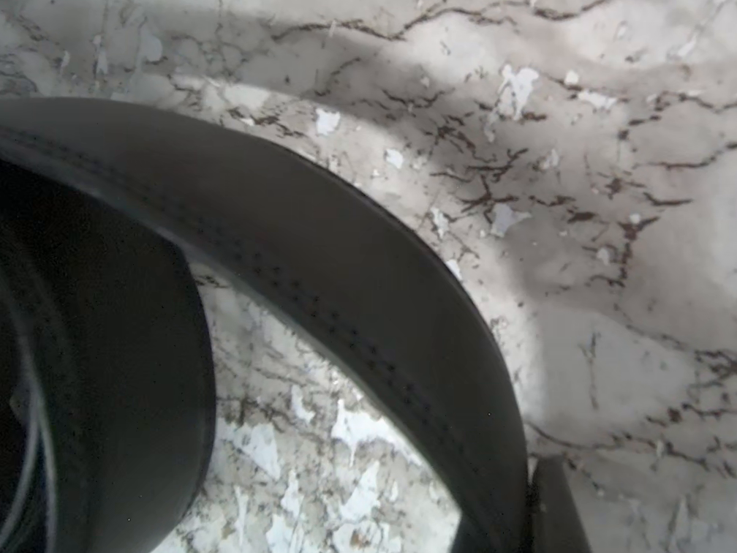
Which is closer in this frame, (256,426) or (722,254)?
(722,254)

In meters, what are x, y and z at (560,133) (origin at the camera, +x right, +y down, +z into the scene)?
(0.039, -0.027, 0.093)

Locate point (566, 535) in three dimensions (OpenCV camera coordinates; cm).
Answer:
(3.0, 3.6, 7.4)

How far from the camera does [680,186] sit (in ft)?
0.268

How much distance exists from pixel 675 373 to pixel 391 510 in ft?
0.242

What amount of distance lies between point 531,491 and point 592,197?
2.07 inches

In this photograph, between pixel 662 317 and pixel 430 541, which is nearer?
pixel 662 317

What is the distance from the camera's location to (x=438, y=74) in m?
0.106

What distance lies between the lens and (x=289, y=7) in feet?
0.412

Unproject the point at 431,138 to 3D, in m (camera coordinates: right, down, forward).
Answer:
(0.014, -0.029, 0.109)

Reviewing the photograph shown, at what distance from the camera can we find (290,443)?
0.466ft

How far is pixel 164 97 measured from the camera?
0.497 feet

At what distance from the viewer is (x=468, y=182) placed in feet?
0.347

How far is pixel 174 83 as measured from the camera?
14.9cm

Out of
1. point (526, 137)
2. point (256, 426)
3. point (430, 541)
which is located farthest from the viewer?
point (256, 426)

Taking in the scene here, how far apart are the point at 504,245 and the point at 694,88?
48 millimetres

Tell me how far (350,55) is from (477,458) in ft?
0.296

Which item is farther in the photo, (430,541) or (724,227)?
(430,541)

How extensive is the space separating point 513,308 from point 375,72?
2.38 inches

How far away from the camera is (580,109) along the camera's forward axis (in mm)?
90

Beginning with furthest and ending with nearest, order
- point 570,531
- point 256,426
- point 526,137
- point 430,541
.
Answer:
point 256,426 > point 430,541 > point 526,137 > point 570,531

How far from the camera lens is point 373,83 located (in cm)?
11.5

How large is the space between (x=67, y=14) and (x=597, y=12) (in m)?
0.158
